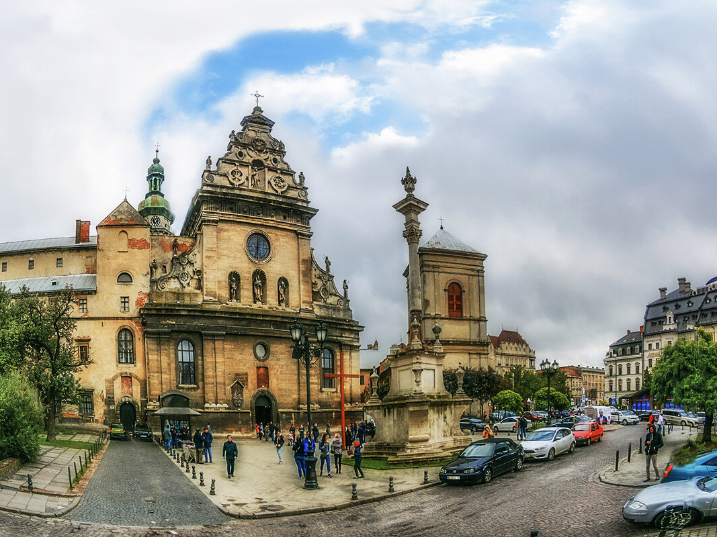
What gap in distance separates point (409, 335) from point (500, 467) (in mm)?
8934

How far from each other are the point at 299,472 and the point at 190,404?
22344 millimetres

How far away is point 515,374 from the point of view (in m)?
60.7

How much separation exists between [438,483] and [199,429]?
2561cm

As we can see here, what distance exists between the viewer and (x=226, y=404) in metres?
44.5

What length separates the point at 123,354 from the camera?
44.5 m

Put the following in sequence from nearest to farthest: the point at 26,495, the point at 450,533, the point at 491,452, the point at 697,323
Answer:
the point at 450,533 < the point at 26,495 < the point at 491,452 < the point at 697,323

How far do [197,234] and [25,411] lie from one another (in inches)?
1054

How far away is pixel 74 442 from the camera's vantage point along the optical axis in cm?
3405

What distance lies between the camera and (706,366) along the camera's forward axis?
2878 cm

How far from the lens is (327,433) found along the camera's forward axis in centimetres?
2827

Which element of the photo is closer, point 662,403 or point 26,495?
point 26,495

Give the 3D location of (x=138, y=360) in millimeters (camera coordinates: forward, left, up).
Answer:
(44458, 15723, -6610)

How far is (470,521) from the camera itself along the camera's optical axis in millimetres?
15468

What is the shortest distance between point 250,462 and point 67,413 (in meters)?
20.4

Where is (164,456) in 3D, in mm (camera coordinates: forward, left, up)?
(31005, 9684, -9361)

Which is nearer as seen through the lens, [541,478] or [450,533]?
[450,533]

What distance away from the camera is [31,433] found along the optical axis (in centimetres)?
2275

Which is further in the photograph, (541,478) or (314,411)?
(314,411)

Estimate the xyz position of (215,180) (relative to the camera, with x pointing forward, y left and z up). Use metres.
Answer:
(48.24, 11.09, 6.84)

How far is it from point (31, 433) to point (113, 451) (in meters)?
9.86

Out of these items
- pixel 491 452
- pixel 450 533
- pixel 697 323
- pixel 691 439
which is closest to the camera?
pixel 450 533

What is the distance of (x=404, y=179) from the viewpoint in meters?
33.1
